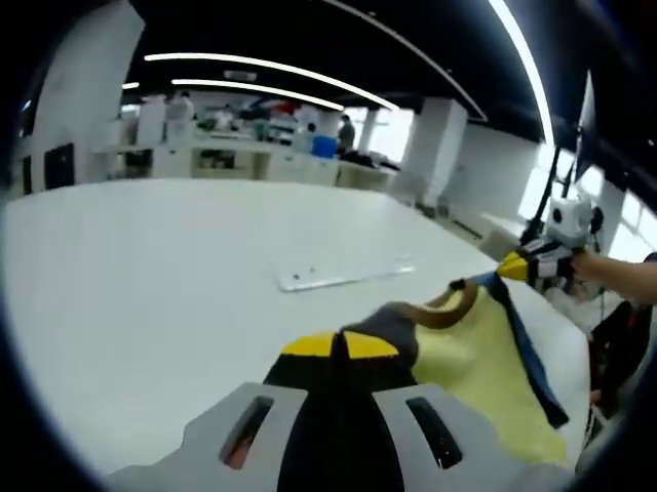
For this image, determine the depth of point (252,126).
4.68 m

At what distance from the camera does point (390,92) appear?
4.19 m

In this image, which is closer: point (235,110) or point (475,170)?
Point (475,170)

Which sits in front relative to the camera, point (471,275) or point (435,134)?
Point (471,275)

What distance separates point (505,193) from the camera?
3.26 m

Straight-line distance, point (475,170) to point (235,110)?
5.86 m

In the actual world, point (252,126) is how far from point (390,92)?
3.51 m

